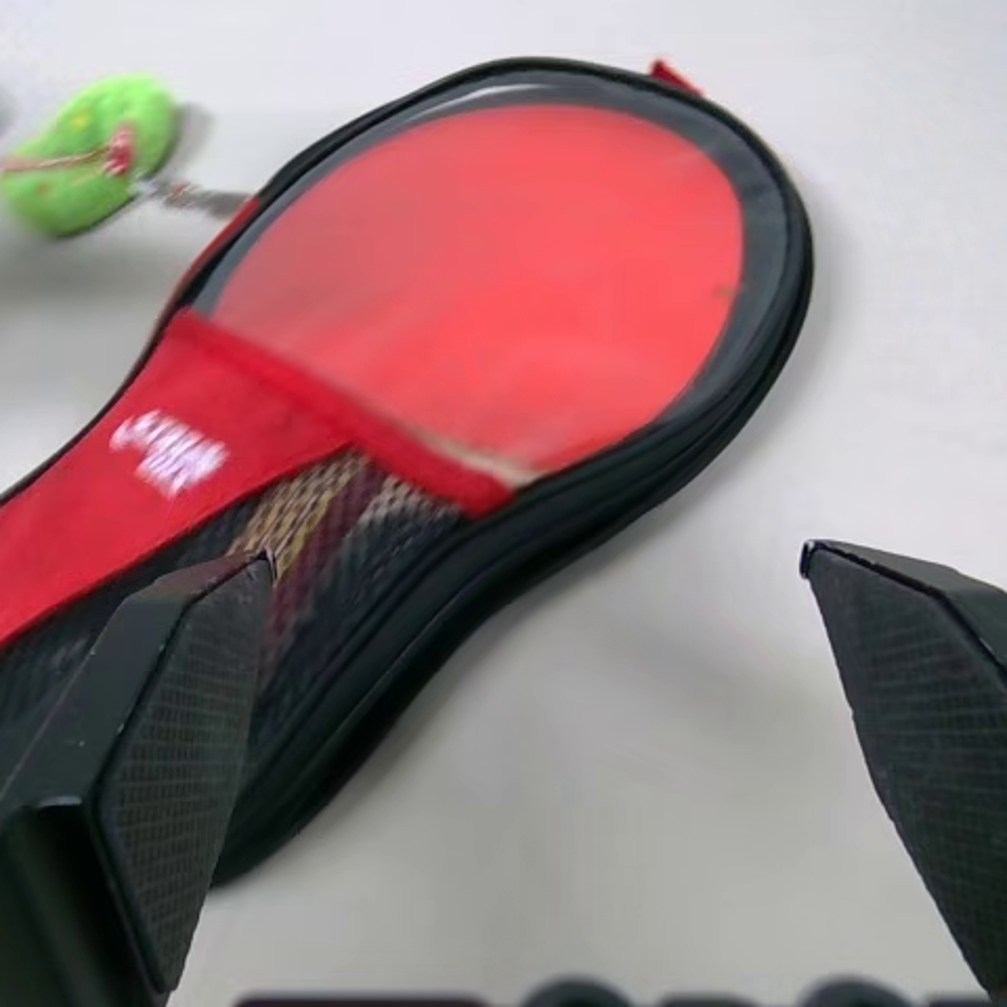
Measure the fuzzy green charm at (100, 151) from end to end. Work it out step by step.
True size: about 7.7 cm
Endpoints: (22, 221), (166, 93)
Size in the image = sqrt((166 - 22)^2 + (221 - 93)^2) = 193 px
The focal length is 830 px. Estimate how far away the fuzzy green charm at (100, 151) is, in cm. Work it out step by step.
Distance = focal length * true size / size in the image = 830 * 7.7 / 193 = 33.1 cm
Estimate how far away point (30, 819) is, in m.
0.06
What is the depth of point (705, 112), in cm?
24.5
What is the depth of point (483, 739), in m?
0.19
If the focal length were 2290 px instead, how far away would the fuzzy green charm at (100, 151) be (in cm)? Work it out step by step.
Distance = focal length * true size / size in the image = 2290 * 7.7 / 193 = 91.4 cm
